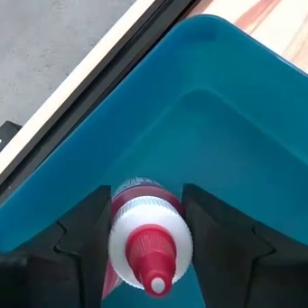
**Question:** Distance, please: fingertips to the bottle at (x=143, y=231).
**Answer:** Close to 2.5 cm.

